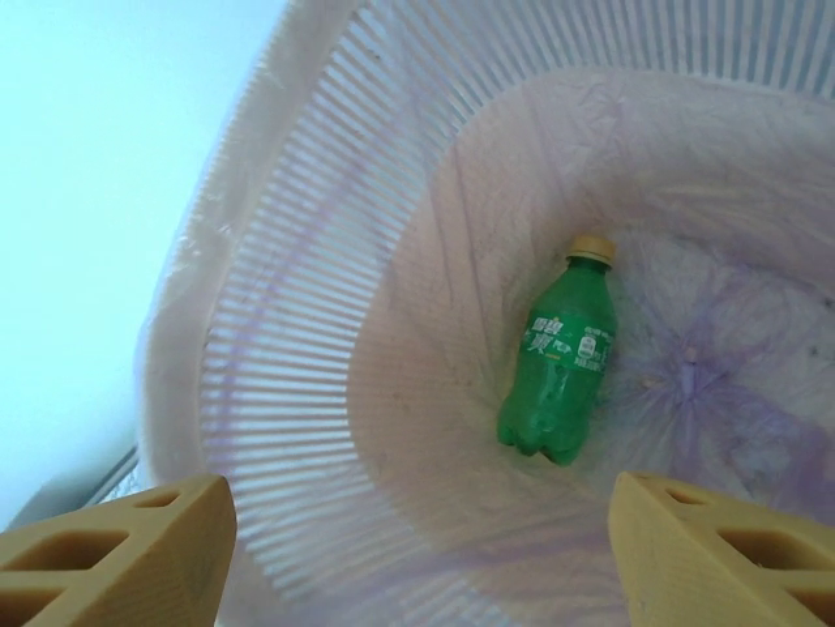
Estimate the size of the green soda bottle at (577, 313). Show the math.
Actual span ≈ 15.6 cm
Edges: (535, 452), (600, 238)
Span in pixels = √((600 − 535)² + (452 − 238)²) = 224 px
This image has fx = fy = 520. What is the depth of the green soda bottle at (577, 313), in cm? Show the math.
Depth = focal length × actual span ÷ span in pixels = 520 × 15.6 ÷ 224 = 36.2 cm
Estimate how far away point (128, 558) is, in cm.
6.4
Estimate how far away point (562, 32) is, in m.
0.204
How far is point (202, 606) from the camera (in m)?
0.083
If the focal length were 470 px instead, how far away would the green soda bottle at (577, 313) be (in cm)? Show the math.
Depth = focal length × actual span ÷ span in pixels = 470 × 15.6 ÷ 224 = 32.7 cm
